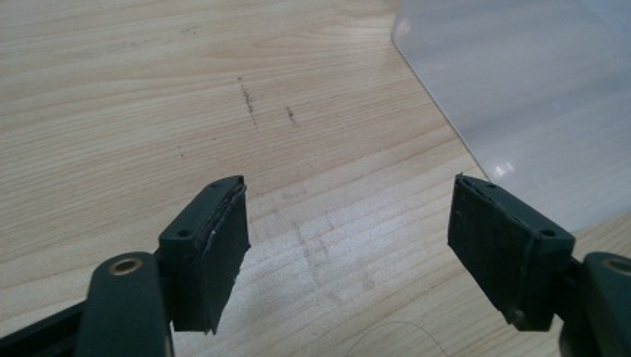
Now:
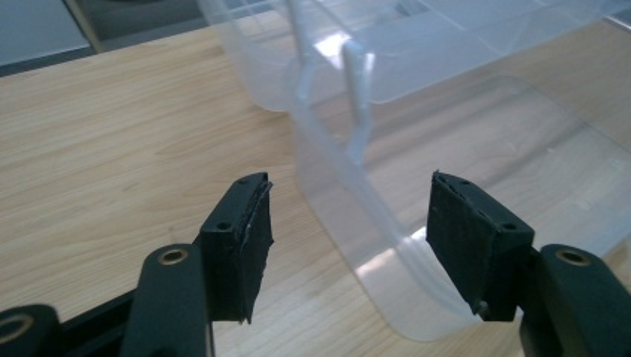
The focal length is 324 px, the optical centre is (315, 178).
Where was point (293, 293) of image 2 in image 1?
[395, 166]
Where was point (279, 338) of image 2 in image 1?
[378, 212]
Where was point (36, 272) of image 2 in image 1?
[79, 105]
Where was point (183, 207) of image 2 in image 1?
[255, 58]
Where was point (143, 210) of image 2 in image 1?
[206, 55]
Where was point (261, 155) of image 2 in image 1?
[349, 14]
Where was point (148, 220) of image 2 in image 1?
[211, 67]
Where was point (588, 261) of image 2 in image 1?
on the gripper
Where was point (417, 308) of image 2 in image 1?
[553, 203]
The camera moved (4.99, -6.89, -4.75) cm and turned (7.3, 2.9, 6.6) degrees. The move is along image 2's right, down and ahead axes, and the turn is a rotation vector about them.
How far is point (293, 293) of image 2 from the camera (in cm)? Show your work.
Same point in image 1: (395, 166)
Lens distortion: small
With the camera's turn undone = (395, 166) rotated by (-7.3, -2.9, -6.6) degrees = (378, 199)
Disparity in y = 199 - 293 = -94 px
Pixels from centre = 199 - 178 = 21 px
Depth = (focal length * move down - pixels from centre * move ahead) / disparity = (324 * (-6.89) - 21 * (-4.75)) / (-94) = (-2232.36 - (-99.75)) / (-94) = -2132.61 / (-94) = 22.7 cm
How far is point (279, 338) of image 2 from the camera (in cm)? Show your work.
Same point in image 1: (378, 212)
Lens distortion: small
With the camera's turn undone = (378, 212) rotated by (-7.3, -2.9, -6.6) degrees = (368, 247)
Disparity in y = 247 - 338 = -91 px
Pixels from centre = 247 - 178 = 69 px
Depth = (focal length * move down - pixels from centre * move ahead) / disparity = (324 * (-6.89) - 69 * (-4.75)) / (-91) = (-2232.36 - (-327.75)) / (-91) = -1904.61 / (-91) = 20.9 cm
